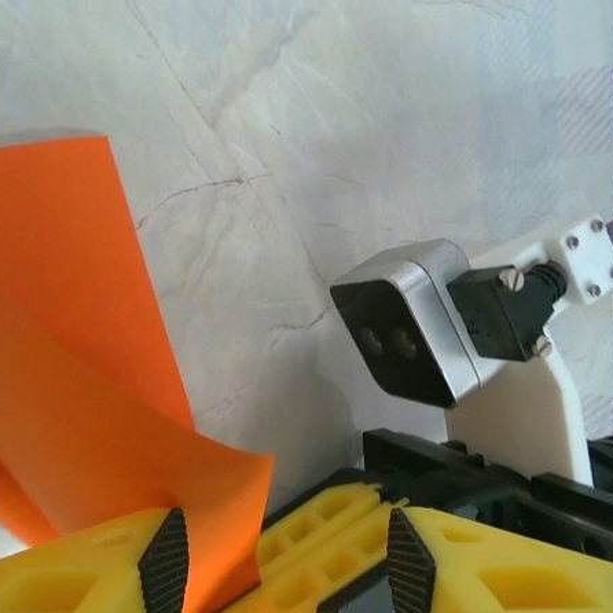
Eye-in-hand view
Question: Check whether the orange paper sheet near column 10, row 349 sits less than 10 centimeters away from the jaw tips. Answer yes or no.
Answer: yes

